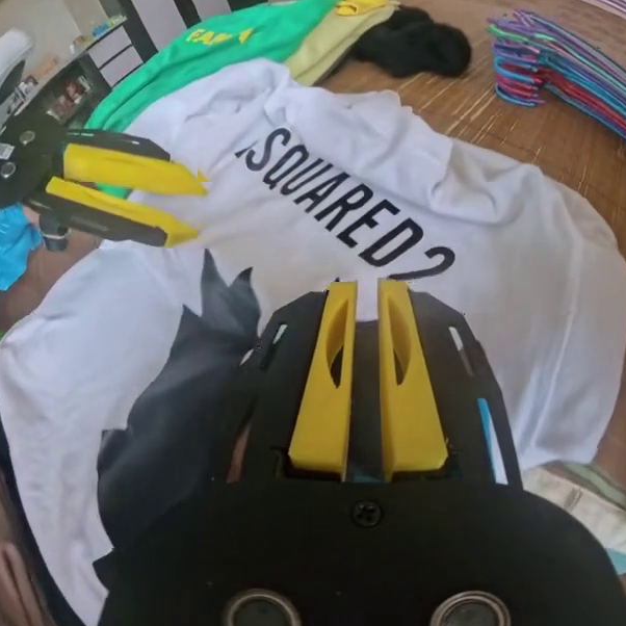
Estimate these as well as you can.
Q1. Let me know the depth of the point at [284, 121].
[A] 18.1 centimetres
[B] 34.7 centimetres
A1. [B]

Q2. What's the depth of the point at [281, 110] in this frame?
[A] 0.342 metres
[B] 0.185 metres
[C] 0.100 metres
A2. [A]

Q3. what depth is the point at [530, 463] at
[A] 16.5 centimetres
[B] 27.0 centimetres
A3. [A]

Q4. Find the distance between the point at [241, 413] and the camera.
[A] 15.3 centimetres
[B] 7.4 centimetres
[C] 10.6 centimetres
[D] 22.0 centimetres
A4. [B]

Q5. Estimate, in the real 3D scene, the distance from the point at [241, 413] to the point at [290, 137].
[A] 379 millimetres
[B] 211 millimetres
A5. [A]

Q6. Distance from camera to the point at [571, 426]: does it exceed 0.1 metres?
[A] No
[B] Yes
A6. [B]

